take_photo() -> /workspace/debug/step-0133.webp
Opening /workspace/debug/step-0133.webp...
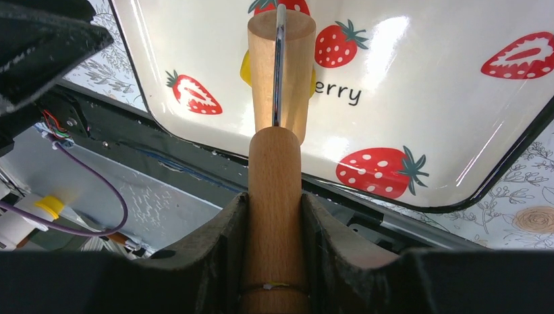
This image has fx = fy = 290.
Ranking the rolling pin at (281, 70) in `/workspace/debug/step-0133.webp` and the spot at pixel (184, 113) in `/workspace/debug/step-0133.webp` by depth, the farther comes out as the spot at pixel (184, 113) in `/workspace/debug/step-0133.webp`.
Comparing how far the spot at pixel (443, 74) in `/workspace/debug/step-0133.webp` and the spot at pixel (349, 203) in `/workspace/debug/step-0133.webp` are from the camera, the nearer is the spot at pixel (443, 74) in `/workspace/debug/step-0133.webp`.
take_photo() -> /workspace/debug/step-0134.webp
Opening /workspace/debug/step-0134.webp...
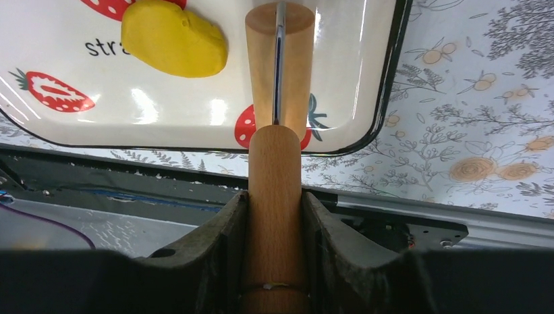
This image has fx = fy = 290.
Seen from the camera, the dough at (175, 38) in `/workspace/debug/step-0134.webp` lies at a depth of 7.8 inches.
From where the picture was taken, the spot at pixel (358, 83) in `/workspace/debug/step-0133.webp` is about 9.4 inches away.
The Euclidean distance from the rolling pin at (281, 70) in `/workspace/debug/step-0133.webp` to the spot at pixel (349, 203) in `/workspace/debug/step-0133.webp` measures 9.0 inches.
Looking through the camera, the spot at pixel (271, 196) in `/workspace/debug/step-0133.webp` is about 5.3 inches away.
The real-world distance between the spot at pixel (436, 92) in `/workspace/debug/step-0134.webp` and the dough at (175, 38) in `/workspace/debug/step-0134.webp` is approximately 7.7 inches.
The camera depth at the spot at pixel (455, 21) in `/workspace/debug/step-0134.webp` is 7.2 inches.
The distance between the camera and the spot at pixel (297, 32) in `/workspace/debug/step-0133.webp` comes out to 6.5 inches.
